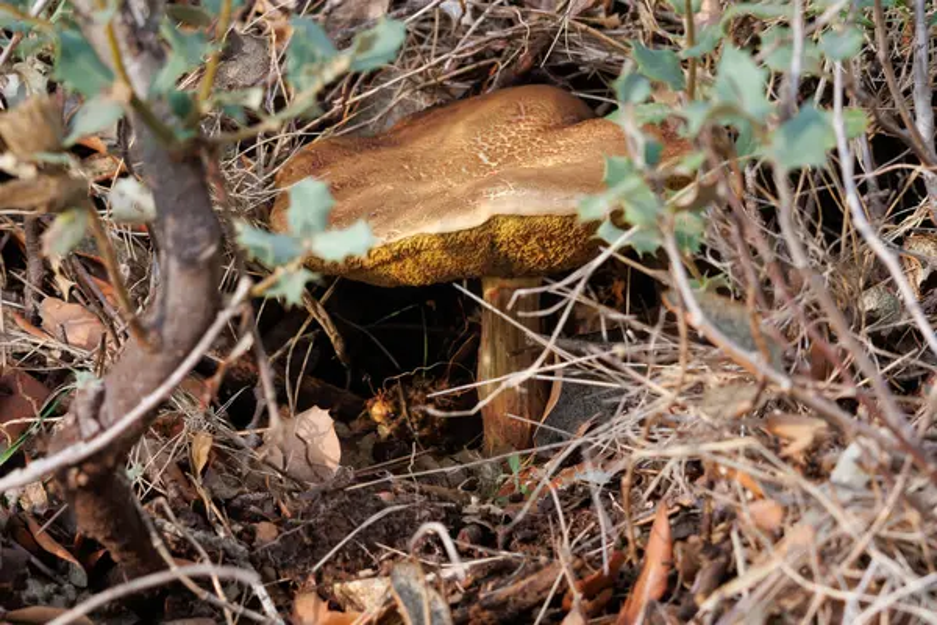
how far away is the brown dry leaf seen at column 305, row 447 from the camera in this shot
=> I'd say 17.8 inches.
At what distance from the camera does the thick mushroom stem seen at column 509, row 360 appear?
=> Estimated at 19.6 inches.
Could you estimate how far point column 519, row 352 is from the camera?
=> Approximately 19.2 inches.
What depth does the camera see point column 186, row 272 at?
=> Point column 186, row 272 sits about 12.7 inches away.
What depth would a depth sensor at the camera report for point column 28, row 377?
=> About 18.2 inches.
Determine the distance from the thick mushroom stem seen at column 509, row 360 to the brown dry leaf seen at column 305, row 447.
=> About 3.3 inches, straight-line.
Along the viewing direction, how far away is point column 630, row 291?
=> Somewhere near 20.9 inches.
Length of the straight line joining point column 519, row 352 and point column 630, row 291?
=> ~2.5 inches
